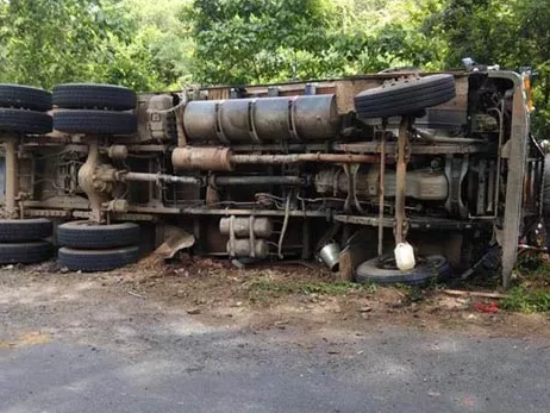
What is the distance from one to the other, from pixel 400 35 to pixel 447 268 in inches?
261

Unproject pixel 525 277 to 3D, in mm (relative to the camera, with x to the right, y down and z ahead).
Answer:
(2521, 719, 6911)

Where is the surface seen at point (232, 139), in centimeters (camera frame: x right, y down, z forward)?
(-47, -75, 758)

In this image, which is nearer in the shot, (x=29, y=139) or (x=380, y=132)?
(x=380, y=132)

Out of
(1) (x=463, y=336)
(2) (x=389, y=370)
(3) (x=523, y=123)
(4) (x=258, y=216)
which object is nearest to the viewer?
(2) (x=389, y=370)

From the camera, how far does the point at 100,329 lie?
208 inches

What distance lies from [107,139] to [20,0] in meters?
7.25

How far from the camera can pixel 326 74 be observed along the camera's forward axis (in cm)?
1301

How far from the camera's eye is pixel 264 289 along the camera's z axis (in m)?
6.47

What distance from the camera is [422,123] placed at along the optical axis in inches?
268

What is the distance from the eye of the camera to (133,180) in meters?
8.17

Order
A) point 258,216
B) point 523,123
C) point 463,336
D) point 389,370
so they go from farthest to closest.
point 258,216 → point 523,123 → point 463,336 → point 389,370

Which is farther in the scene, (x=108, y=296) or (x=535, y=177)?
(x=535, y=177)

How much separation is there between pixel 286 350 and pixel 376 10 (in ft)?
113

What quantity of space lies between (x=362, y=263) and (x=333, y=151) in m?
1.22

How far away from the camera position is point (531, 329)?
17.0 ft

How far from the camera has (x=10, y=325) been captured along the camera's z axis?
537 cm

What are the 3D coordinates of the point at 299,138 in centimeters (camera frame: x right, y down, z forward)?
(26, -73, 727)

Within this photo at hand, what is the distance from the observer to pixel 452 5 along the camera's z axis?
13.6 metres

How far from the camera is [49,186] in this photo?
884 cm

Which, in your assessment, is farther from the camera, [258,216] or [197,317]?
[258,216]

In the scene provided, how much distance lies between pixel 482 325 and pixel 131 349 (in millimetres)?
2680

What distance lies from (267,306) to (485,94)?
3037mm
